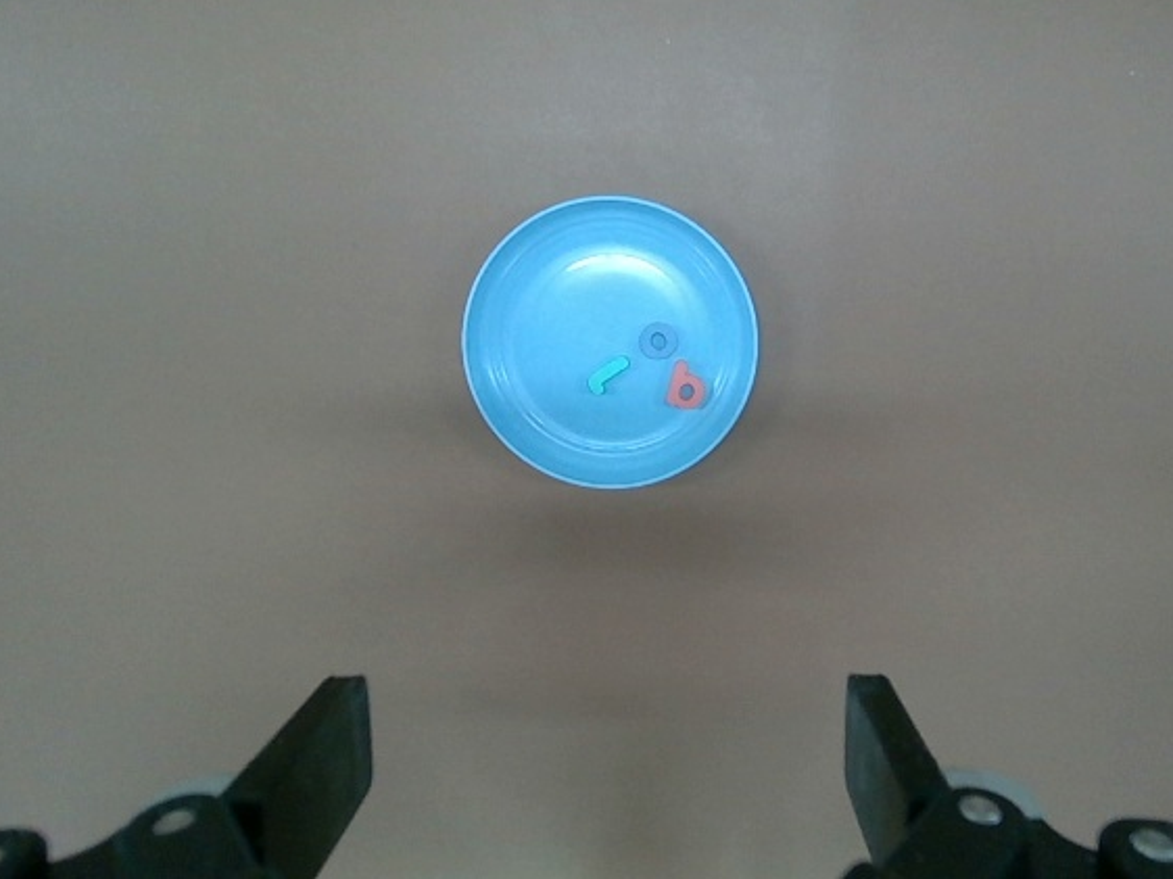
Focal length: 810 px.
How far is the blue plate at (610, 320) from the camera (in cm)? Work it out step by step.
Real size ≈ 19.7 cm
Edge pixels: (462, 342), (756, 342)
Size in the image = 756 - 462 = 294 px
Distance from the camera = focal length * real size / size in the image = 810 * 19.7 / 294 = 54.3 cm
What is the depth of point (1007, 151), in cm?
54.6
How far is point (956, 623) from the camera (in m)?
0.603
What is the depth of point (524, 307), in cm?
55.3
